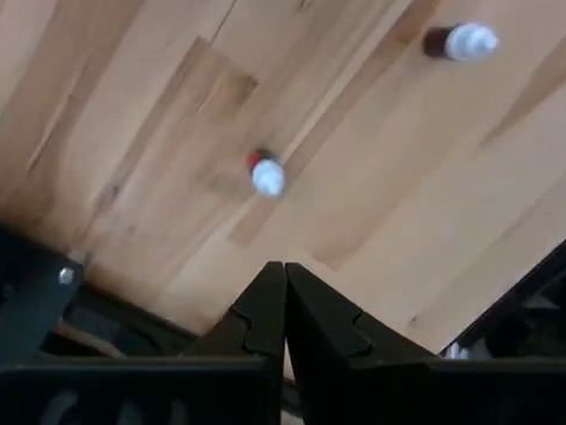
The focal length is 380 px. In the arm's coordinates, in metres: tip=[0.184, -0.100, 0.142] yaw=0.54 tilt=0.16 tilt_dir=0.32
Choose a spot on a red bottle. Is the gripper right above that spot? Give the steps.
Red bottle: pixel (265, 176)
Where the gripper would land: (233, 160)
Offset right in the picture: about 0.013 m
Offset up in the picture: about -0.001 m
Picture right, in the arm's axes = (cos(yaw), sin(yaw)) = (cos(0.54), sin(0.54)) = (0.858, 0.514)
Picture up, in the arm's axes = (-sin(yaw), cos(yaw)) = (-0.514, 0.858)
Move = offset right * picture right + offset up * picture up = 0.013 * (0.858, 0.514) + (-0.001) * (-0.514, 0.858) = (0.012, 0.006) m
Target = tip + move = (0.184, -0.100) + (0.012, 0.006) = (0.196, -0.094) m
Length of the move = sqrt(0.012^2 + 0.006^2) = 0.013 m
Lined up (within 0.02 m)? 0.013 < 0.02, so yes
